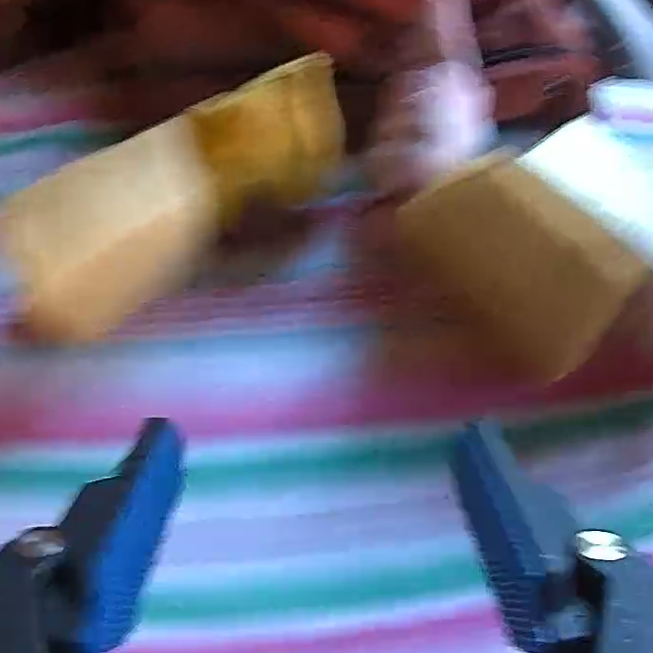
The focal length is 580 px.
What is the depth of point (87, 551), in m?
0.073
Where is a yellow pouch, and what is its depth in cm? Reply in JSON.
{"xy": [273, 139], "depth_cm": 21.6}
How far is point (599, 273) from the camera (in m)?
0.183
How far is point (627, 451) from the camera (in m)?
0.197
